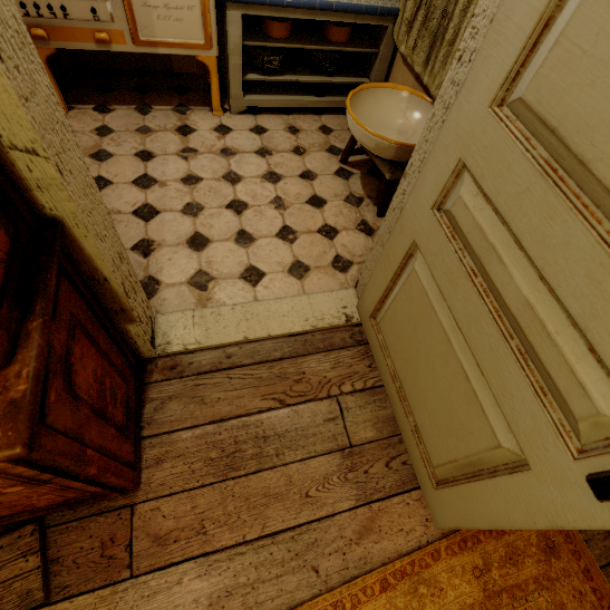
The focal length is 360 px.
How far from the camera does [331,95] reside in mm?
3014

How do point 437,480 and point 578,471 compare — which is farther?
point 437,480

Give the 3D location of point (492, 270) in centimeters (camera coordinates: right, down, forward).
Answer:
(53, -10, 99)

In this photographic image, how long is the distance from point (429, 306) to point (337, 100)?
2422 millimetres

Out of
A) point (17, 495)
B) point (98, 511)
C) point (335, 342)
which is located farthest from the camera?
point (335, 342)

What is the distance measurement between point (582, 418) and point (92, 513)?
65.9 inches

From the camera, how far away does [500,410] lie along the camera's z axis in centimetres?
106

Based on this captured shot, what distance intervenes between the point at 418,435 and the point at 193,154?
234 centimetres

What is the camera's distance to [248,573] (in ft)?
4.56

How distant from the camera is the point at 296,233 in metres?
2.32

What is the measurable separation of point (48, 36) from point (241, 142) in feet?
4.17

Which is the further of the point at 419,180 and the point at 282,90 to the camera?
the point at 282,90

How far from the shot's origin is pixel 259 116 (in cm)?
294

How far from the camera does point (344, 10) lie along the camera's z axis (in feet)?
7.88

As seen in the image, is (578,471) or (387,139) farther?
(387,139)

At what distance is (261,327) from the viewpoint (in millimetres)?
1902

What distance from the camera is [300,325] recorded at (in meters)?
1.94

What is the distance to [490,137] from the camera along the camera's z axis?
0.92 metres

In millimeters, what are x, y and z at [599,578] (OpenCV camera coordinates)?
(1260, 1165, 1502)

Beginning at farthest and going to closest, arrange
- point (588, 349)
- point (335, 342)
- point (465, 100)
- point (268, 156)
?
point (268, 156) > point (335, 342) > point (465, 100) > point (588, 349)

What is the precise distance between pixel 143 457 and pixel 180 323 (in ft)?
2.06

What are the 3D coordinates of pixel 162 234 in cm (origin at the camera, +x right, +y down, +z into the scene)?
(-85, -43, 217)

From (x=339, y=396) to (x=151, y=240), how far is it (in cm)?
141
